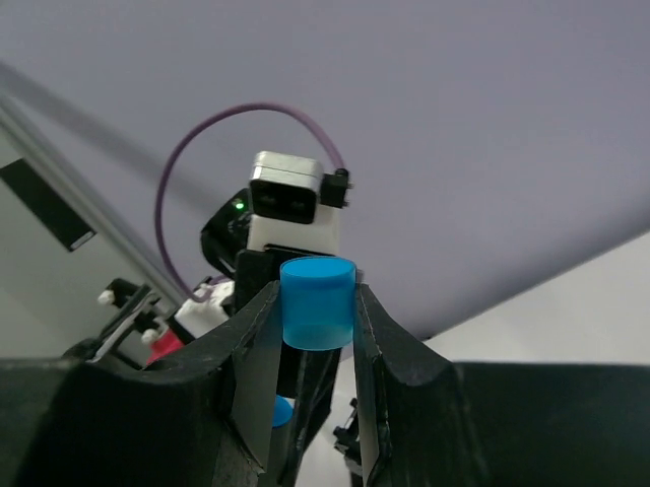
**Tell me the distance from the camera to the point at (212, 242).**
It's roughly 32.8 cm from the lens.

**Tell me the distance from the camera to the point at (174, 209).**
It's roughly 74.2 cm from the lens.

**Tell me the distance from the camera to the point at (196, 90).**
It's roughly 65.7 cm from the lens.

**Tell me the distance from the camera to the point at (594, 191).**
It's roughly 74.3 cm from the lens.

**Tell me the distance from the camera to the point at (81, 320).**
It's roughly 242.8 cm from the lens.

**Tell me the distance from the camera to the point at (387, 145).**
It's roughly 70.1 cm from the lens.

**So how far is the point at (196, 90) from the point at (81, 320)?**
It's about 233.1 cm.

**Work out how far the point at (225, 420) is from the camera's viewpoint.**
Close to 6.5 cm.

